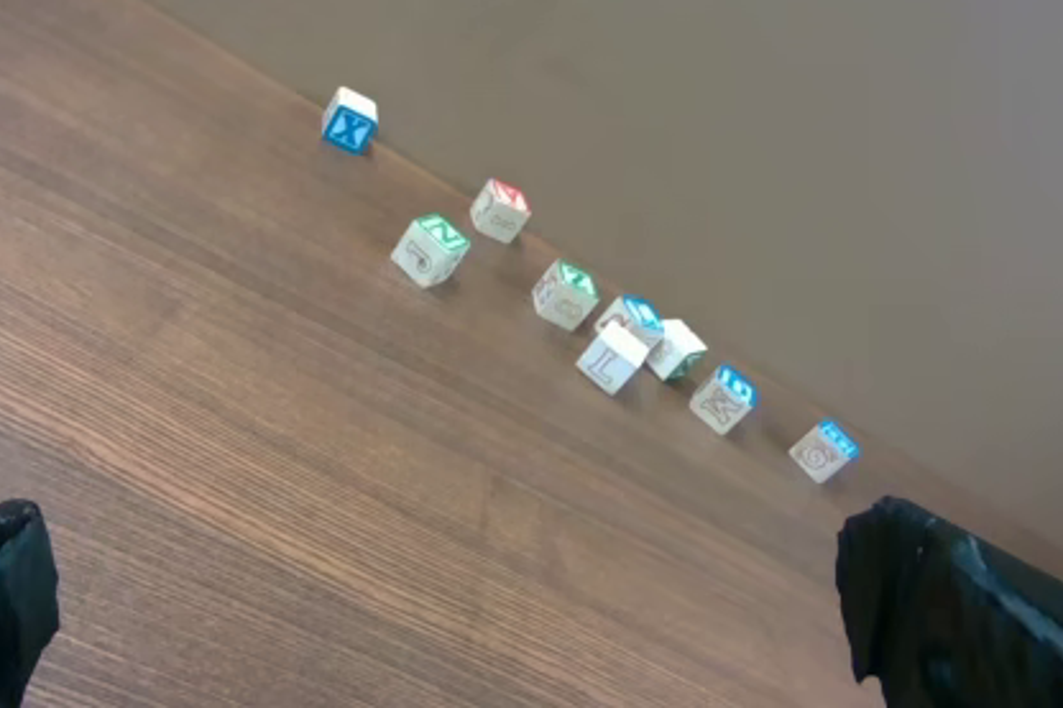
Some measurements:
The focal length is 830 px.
[request] A person stands in front of the camera, facing it. Which of their hands, left or right, is farther from the pale cube @ (826,448)?
[reply] Right
[request] Panning a tight window horizontally from the small wooden cube @ (428,251) toward the pale cube @ (826,448): is that a pan to the right or left?
[reply] Right
